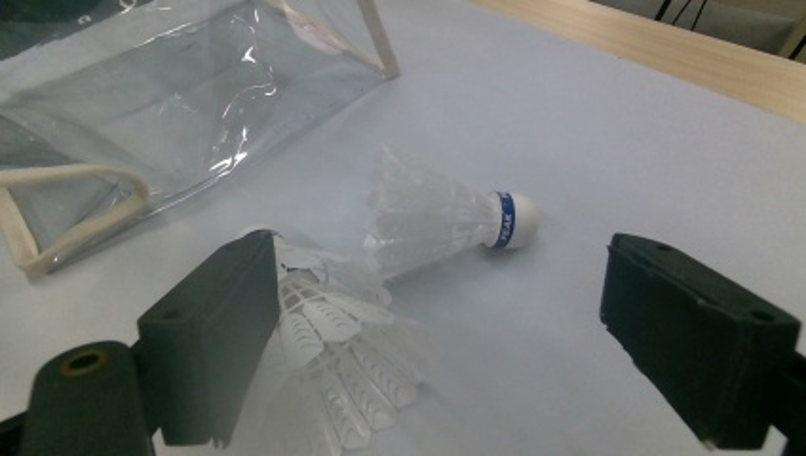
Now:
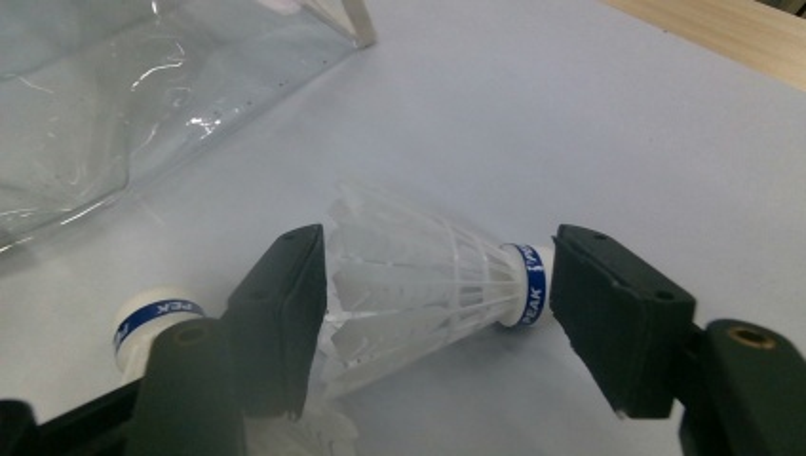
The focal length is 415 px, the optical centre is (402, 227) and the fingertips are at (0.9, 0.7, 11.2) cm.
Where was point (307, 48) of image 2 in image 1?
[348, 80]
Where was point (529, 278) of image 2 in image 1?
[503, 210]
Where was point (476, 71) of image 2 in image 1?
[475, 91]
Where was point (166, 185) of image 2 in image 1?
[253, 172]
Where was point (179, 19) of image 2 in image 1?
[256, 65]
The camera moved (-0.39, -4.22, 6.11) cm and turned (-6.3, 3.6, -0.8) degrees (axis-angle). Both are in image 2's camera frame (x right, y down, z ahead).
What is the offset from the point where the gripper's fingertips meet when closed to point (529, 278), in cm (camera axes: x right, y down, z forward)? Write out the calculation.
In image 1: (503, 210)
Lens distortion: small
Without the rotation = (503, 210) rotated by (6.3, -3.6, 0.8) degrees = (477, 166)
Shift in y = 166 - 278 = -112 px
Pixels from centre = 166 - 227 = -61 px
Depth = (focal length * move down - pixels from centre * move ahead) / shift = (415 * (-4.22) - (-61) * 6.11) / (-112) = (-1751.3 - (-372.71)) / (-112) = -1378.59 / (-112) = 12.3 cm
Right of the camera = (x - centre x) * depth / focal length = (529 - 402) * 12.3 / 415 = 3.8 cm
Down from the camera = (y - centre y) * depth / focal length = (278 - 227) * 12.3 / 415 = 1.5 cm
From the fingertips = (right, down, depth) - fingertips = (3.8, 1.5, 12.3) - (0.9, 0.7, 11.2) = (2.9, 0.8, 1.1) cm
Would the fingertips close on that exact spot? maybe
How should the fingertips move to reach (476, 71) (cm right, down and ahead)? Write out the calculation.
In image 1: (475, 91)
Lens distortion: small
Without the rotation = (475, 91) rotated by (6.3, -3.6, 0.8) degrees = (453, 41)
Shift in y = 41 - 71 = -30 px
Pixels from centre = 41 - 227 = -186 px
Depth = (focal length * move down - pixels from centre * move ahead) / shift = (415 * (-4.22) - (-186) * 6.11) / (-30) = (-1751.3 - (-1136.46)) / (-30) = -614.84 / (-30) = 20.5 cm
Right of the camera = (x - centre x) * depth / focal length = (476 - 402) * 20.5 / 415 = 3.7 cm
Down from the camera = (y - centre y) * depth / focal length = (71 - 227) * 20.5 / 415 = -7.7 cm
From the fingertips = (right, down, depth) - fingertips = (3.7, -7.7, 20.5) - (0.9, 0.7, 11.2) = (2.8, -8.4, 9.3) cm
Would the fingertips close on that exact spot? no
